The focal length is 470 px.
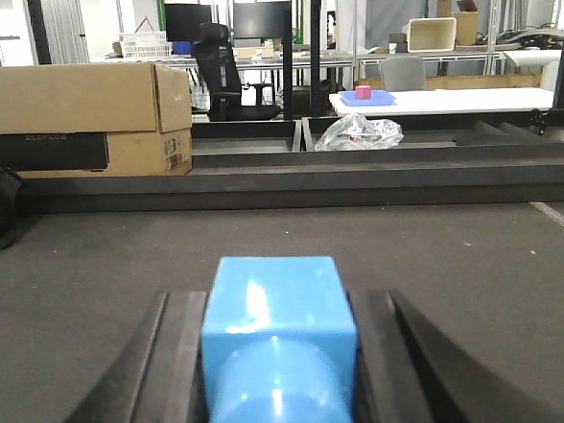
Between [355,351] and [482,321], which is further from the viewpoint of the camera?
[482,321]

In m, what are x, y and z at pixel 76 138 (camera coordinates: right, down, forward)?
(-0.401, -0.142, 0.926)

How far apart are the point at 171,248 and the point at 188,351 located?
738 millimetres

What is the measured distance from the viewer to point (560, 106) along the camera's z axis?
174.4 cm

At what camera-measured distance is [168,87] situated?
94.5 centimetres

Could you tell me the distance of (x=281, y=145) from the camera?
5.241ft

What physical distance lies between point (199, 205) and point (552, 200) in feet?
2.261

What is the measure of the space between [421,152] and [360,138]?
458 millimetres

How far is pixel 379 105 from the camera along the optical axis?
6.549 ft

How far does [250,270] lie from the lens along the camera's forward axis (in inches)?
4.12

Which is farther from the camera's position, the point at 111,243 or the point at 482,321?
the point at 111,243

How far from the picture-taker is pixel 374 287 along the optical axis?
0.675 m

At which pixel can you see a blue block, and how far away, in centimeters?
(277, 313), 9.2 centimeters

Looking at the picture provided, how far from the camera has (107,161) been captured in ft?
3.087

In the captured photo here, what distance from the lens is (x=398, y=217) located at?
884mm

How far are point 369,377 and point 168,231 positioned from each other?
0.813 meters

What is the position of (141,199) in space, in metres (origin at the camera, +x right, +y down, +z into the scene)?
(-0.280, -0.023, 0.950)

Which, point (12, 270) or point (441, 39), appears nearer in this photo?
point (12, 270)
